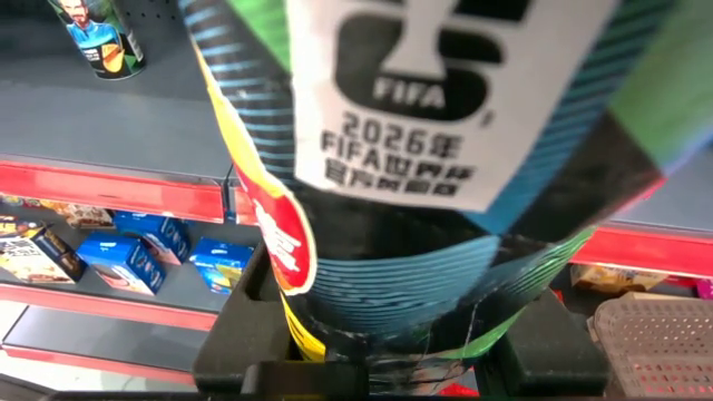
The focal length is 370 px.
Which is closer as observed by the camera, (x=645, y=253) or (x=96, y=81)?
(x=645, y=253)

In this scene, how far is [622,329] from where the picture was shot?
349mm

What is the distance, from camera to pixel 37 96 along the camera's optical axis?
1.516ft

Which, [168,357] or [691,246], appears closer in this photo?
[691,246]

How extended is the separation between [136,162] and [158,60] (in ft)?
0.655

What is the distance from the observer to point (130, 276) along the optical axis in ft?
2.116

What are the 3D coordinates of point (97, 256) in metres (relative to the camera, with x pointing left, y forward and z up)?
(0.440, 0.616, -0.097)

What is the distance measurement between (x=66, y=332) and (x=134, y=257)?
2.117 ft

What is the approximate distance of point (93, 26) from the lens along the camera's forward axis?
1.436ft

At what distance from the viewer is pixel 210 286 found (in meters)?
0.695

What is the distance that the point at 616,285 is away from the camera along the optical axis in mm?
661

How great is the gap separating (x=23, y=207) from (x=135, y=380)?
0.547 m

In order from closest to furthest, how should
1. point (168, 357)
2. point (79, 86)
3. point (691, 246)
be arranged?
1. point (691, 246)
2. point (79, 86)
3. point (168, 357)

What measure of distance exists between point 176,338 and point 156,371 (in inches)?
3.76

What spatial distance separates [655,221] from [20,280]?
40.55 inches

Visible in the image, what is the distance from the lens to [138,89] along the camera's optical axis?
0.476m

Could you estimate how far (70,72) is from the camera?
0.492m

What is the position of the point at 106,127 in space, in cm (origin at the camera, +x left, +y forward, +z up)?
(29.8, 43.1, 8.6)

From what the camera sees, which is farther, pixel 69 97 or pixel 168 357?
pixel 168 357

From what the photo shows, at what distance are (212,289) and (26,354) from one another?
0.770 m

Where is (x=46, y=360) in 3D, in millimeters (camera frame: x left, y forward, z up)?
(876, 1023, -455)

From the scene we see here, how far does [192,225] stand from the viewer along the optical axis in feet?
2.408

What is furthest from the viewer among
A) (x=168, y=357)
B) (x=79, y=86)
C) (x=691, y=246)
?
(x=168, y=357)
